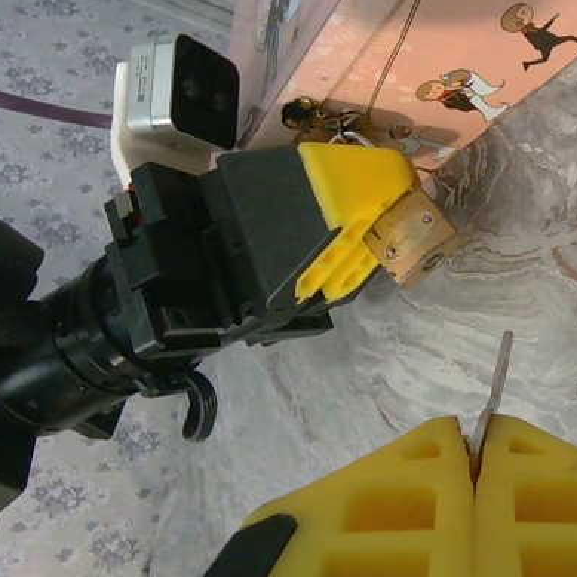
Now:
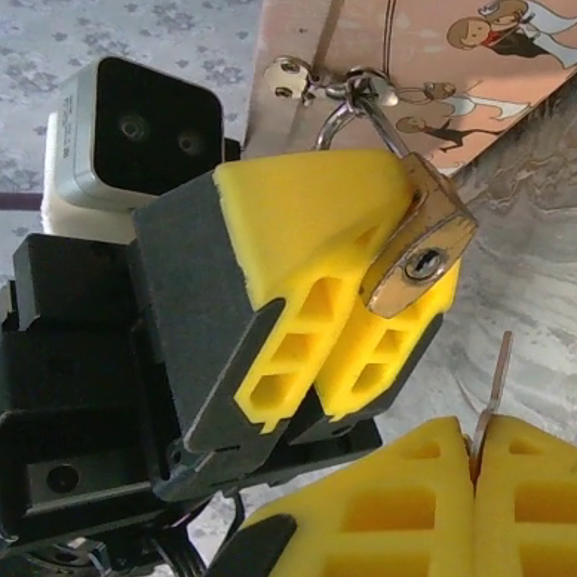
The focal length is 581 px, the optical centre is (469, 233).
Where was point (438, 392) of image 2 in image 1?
[359, 415]
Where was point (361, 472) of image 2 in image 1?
on the gripper
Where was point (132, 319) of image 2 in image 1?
moved
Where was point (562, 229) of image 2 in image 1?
[466, 288]
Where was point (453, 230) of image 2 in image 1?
moved
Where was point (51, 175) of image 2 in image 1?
moved
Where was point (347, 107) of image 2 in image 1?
moved
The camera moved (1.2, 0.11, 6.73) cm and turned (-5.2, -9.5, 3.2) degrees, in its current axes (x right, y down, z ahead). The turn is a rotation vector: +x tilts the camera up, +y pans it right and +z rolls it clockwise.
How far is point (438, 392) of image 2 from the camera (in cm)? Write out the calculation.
Match in image 1: (359, 415)
Lens distortion: small
Without the rotation = (359, 415) rotated by (5.2, 9.5, -3.2) degrees = (466, 359)
Disparity in y = 359 - 392 = -33 px
Pixels from centre = 359 - 233 = 126 px
Depth = (focal length * move down - pixels from centre * move ahead) / disparity = (581 * 0.11 - 126 * 6.73) / (-33) = (63.91 - 847.98) / (-33) = -784.07 / (-33) = 23.8 cm
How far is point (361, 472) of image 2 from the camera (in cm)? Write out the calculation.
Match in image 1: it moves with the camera, so can't triangulate
Estimated depth ≈ 7.4 cm
